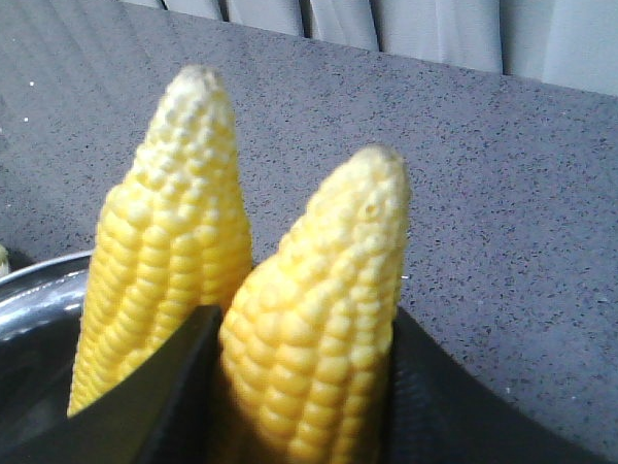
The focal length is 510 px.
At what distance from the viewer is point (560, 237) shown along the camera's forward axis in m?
0.302

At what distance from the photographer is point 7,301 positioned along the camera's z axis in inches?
7.45

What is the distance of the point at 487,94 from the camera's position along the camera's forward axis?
397 mm

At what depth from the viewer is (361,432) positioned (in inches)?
4.01

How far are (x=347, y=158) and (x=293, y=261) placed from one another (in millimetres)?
302

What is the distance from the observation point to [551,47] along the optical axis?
365 mm

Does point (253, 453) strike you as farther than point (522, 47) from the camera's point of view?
No

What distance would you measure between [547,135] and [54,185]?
0.415m

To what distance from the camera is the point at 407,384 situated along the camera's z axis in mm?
93

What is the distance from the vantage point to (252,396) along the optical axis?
99mm

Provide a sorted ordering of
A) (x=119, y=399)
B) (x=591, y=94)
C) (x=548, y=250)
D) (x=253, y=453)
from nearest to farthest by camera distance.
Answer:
(x=119, y=399), (x=253, y=453), (x=548, y=250), (x=591, y=94)

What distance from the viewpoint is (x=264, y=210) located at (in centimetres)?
37.8

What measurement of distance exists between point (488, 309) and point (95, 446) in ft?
0.836

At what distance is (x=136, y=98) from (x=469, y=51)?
33.3 cm

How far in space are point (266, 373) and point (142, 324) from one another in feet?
0.141

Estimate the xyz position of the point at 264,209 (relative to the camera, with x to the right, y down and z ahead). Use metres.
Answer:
(-0.034, -0.017, 0.379)

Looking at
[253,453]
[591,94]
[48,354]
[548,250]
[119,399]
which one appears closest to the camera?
[119,399]

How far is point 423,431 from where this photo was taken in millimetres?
83

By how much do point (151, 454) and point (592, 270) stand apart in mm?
281

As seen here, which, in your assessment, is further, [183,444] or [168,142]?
[168,142]

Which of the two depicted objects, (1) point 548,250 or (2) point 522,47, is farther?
(2) point 522,47

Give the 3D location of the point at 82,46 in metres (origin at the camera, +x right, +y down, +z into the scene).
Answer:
(-0.291, -0.238, 0.648)

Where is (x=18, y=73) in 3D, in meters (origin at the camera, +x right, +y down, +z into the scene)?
(-0.373, -0.203, 0.645)
